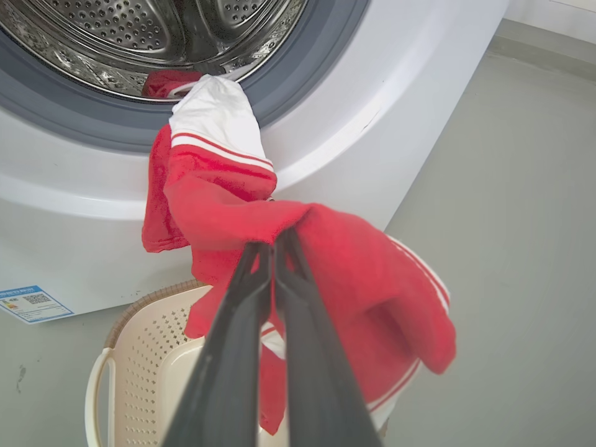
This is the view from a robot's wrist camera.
[INFO] pixel x=126, y=167 depth (from camera): 306 mm
[INFO] pixel x=140, y=198 compared to pixel x=91, y=47, nearer: pixel x=140, y=198
[INFO] distance between pixel x=486, y=364 and pixel x=142, y=107: 643 mm
[INFO] pixel x=506, y=309 camera range: 591 mm
[INFO] depth at pixel x=142, y=107: 325 mm
[INFO] pixel x=486, y=364 range from camera: 525 mm
[INFO] 3D dist pixel x=140, y=198 to pixel x=126, y=167: 46 mm
